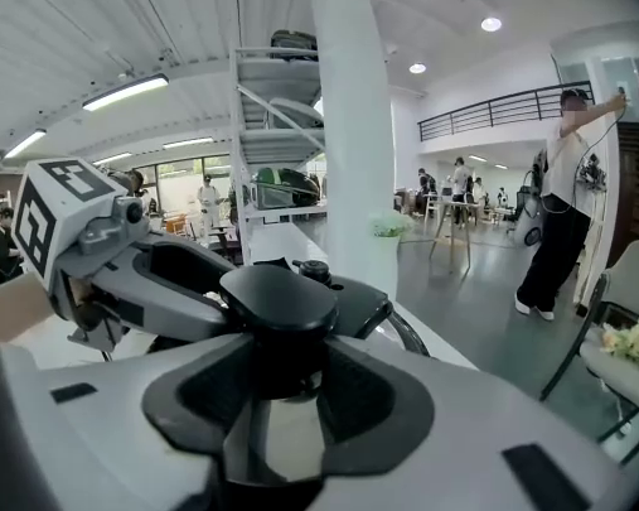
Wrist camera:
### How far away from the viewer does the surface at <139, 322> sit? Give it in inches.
It's about 3.3 inches away.

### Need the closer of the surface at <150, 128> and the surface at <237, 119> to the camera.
The surface at <237, 119>, it seems.

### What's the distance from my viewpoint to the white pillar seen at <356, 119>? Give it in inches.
The depth is 26.8 inches.

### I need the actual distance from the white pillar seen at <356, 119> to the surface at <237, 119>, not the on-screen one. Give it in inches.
Looks like 21.7 inches.

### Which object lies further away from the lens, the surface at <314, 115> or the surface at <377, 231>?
That's the surface at <314, 115>.

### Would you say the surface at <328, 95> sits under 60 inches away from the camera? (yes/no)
Yes.

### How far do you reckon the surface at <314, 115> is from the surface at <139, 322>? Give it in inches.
Estimated: 48.6 inches.

